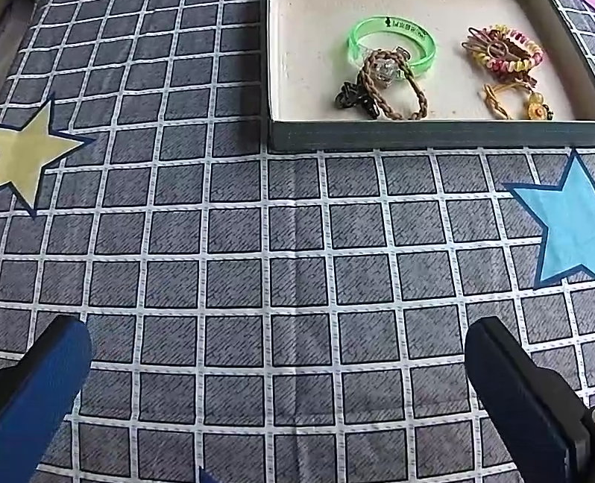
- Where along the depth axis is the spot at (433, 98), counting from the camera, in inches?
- 14.1 inches, roughly.
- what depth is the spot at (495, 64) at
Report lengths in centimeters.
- It's about 35.5 centimeters away.
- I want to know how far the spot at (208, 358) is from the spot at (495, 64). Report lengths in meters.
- About 0.331 meters, straight-line.
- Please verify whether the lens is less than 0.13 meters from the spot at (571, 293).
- no
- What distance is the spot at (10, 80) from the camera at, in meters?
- Approximately 0.386 meters.
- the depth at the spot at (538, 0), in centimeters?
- It's 39.3 centimeters away.
